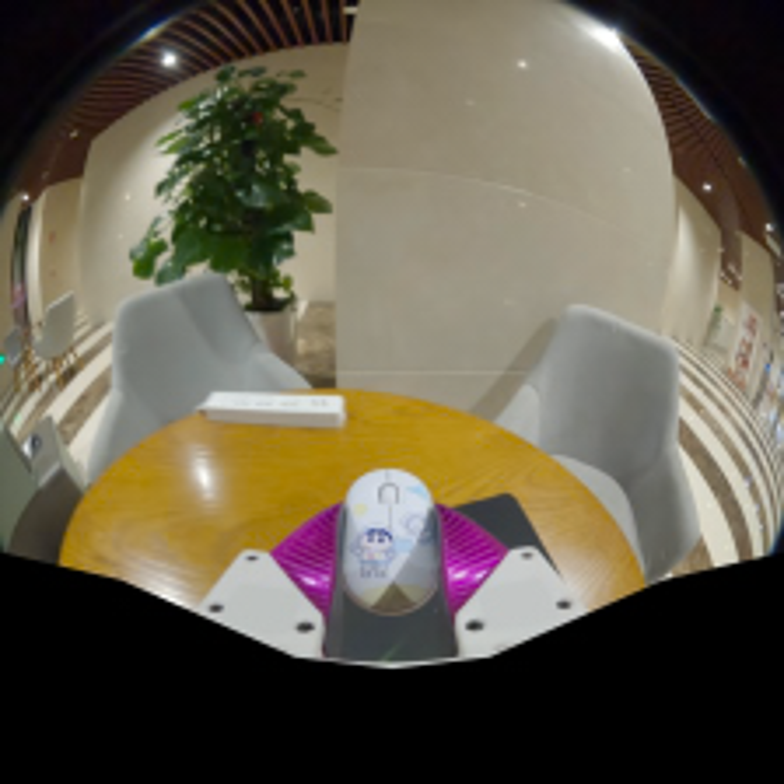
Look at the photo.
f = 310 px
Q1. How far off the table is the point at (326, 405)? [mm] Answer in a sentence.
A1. Measured up from the table, the point at (326, 405) is at 28mm.

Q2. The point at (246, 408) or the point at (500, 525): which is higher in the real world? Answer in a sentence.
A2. The one that's higher is the point at (246, 408).

